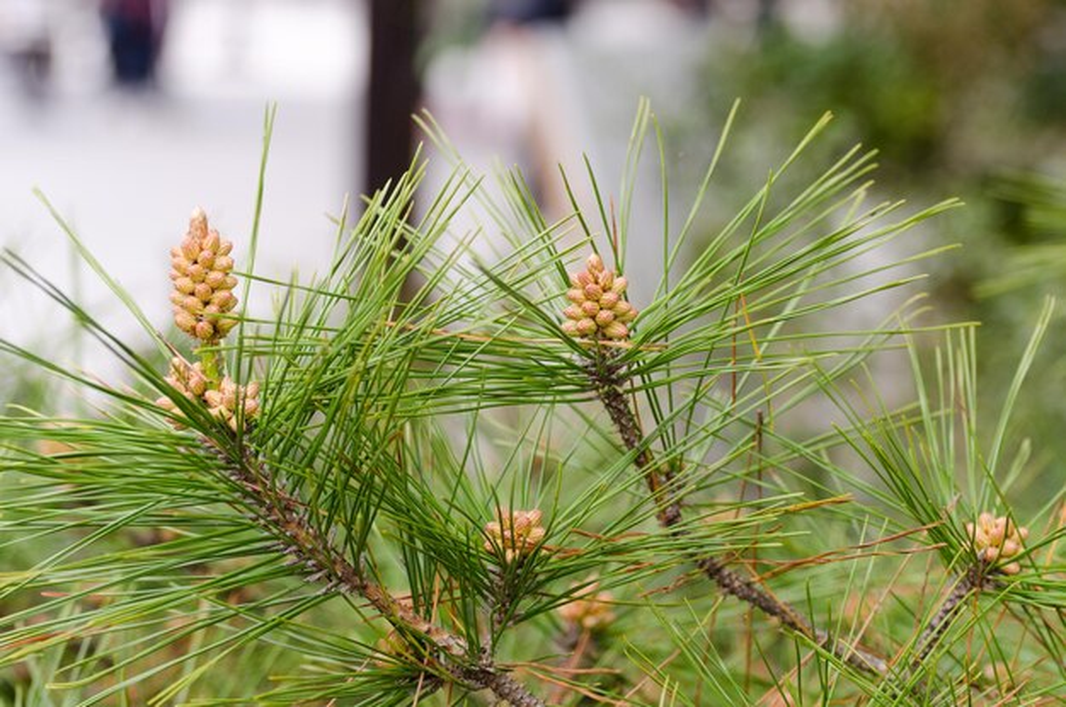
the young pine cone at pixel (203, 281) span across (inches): 0.7
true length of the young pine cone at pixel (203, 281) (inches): 1.5
